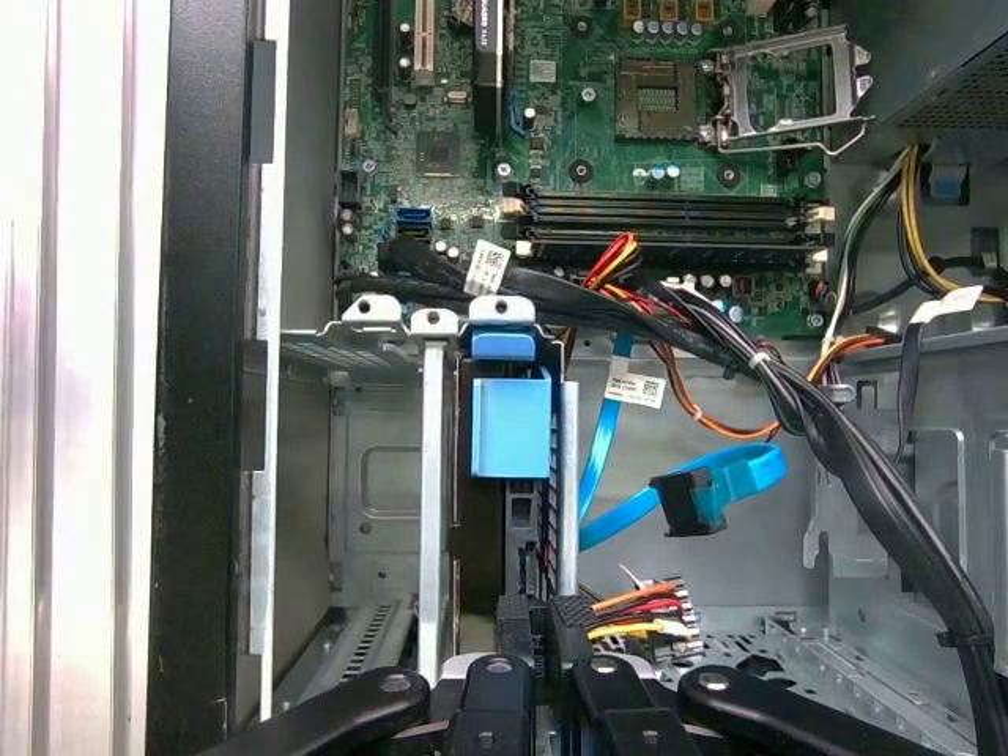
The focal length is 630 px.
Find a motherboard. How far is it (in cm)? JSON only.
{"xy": [533, 126], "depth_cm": 30.9}
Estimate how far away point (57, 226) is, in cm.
32.1
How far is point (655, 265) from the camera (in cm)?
30.5
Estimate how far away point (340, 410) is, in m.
0.316
